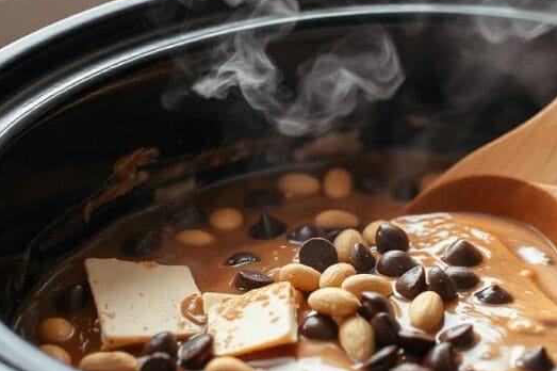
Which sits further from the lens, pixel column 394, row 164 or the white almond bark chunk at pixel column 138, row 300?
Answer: My answer is pixel column 394, row 164.
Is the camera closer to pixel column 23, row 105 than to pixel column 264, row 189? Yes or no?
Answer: Yes
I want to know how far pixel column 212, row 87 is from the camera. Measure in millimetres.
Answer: I'd say 650 millimetres.
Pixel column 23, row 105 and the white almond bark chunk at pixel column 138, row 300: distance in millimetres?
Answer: Estimated: 74 millimetres.
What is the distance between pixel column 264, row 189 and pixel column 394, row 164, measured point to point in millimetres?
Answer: The distance is about 53 millimetres.
